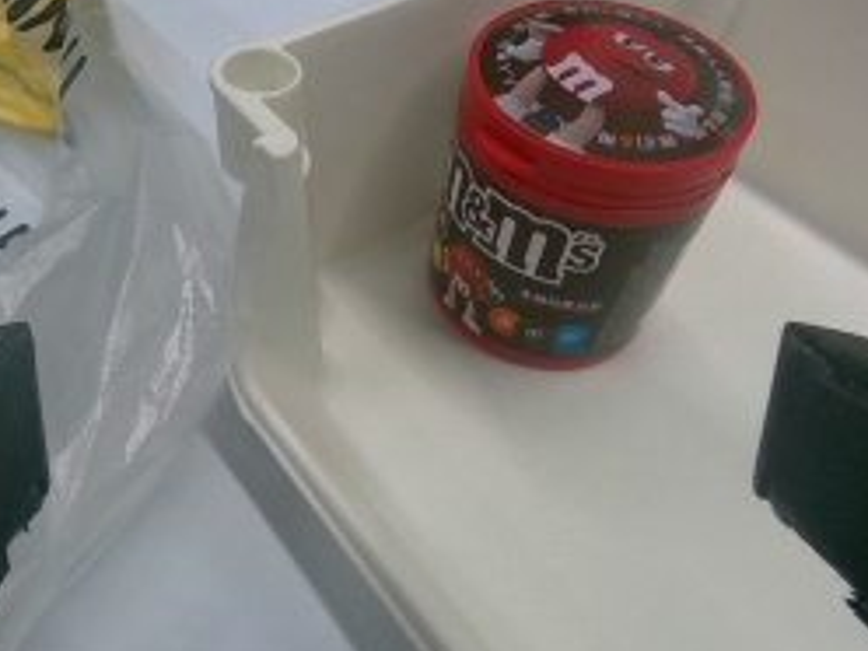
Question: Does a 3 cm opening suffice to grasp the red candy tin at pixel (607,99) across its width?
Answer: No.

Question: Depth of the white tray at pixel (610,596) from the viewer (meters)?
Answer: About 0.171 m.

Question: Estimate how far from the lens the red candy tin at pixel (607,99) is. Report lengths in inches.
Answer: About 6.3 in.

